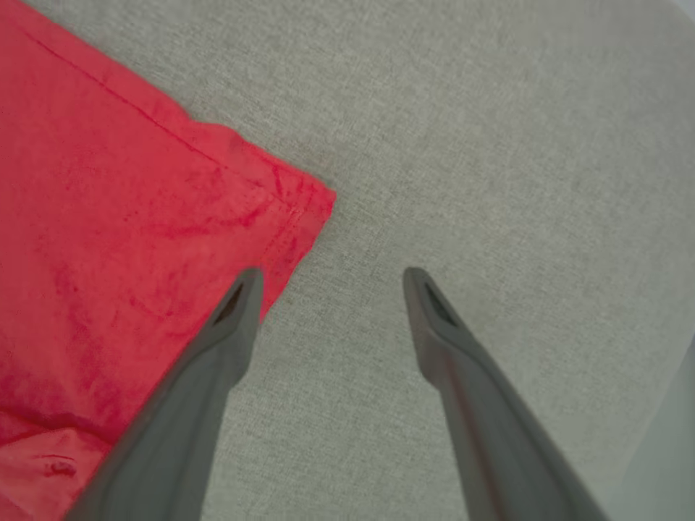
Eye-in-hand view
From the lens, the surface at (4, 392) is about 14.3 cm away.
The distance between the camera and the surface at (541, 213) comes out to 19.9 cm.
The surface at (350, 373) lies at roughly 18.4 cm from the camera.
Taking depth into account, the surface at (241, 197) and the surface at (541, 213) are 16.1 cm apart.
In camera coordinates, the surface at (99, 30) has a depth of 14.0 cm.
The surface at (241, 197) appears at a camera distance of 15.8 cm.
